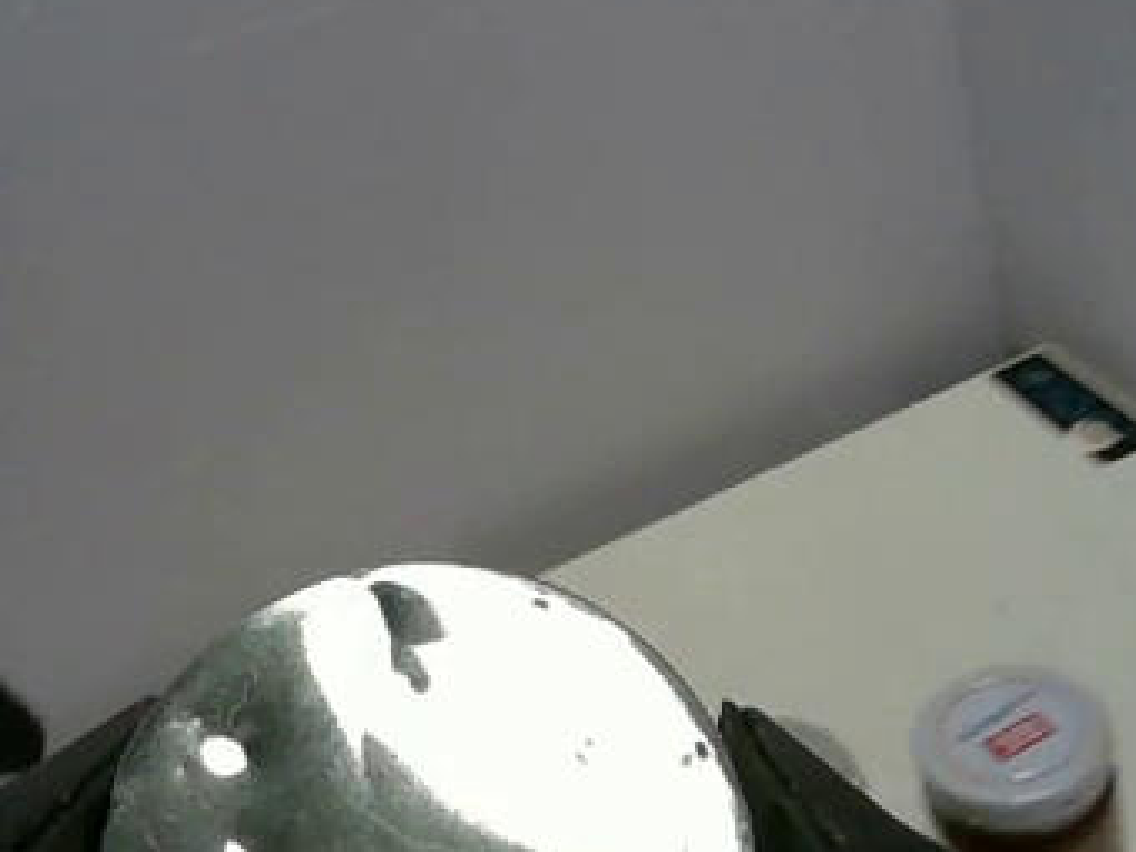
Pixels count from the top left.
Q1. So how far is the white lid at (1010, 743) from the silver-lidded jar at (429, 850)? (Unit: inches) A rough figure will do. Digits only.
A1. 14

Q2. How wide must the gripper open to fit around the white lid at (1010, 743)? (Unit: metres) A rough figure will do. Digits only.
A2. 0.06

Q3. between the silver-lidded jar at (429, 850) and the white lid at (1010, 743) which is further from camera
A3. white lid

